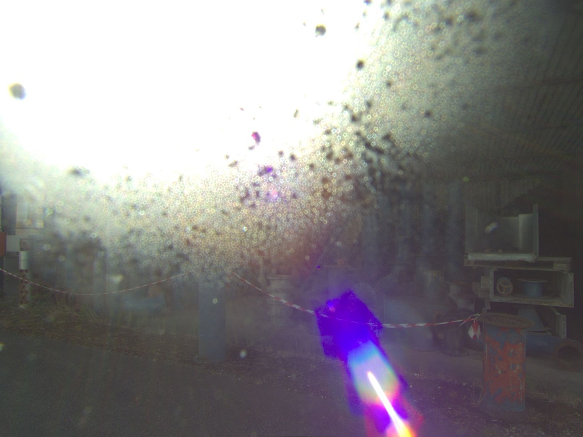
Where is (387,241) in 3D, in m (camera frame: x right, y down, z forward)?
(2.04, 0.48, 7.59)

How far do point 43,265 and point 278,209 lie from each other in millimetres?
13859

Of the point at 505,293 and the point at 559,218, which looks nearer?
the point at 505,293

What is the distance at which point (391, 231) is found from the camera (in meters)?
7.70

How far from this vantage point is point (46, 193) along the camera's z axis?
10.5 m

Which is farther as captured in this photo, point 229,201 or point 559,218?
point 229,201

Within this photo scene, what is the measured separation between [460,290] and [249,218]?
14001 millimetres

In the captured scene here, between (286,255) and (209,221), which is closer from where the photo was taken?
(286,255)

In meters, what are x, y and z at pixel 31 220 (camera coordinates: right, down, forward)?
(-7.74, 0.07, 10.74)

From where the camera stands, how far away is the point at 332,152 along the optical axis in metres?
14.5

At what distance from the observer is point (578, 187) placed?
588 cm

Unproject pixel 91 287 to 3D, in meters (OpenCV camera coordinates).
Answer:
(-3.89, 1.29, 6.98)

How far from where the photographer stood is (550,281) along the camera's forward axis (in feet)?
17.4

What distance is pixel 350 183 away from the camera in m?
19.1

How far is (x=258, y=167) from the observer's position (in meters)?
17.2

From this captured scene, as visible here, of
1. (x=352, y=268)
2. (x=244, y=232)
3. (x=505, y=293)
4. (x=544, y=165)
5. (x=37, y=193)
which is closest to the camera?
(x=505, y=293)

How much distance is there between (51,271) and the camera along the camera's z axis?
7.48 meters

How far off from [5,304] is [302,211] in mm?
14737

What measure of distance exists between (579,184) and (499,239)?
5.20 ft

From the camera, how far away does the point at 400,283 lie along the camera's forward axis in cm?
632

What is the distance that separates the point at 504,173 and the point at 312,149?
29.1ft

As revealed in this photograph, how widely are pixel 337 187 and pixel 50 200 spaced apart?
13.1 m

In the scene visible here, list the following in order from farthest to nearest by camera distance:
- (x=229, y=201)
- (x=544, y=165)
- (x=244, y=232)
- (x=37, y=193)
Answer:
(x=229, y=201)
(x=244, y=232)
(x=544, y=165)
(x=37, y=193)
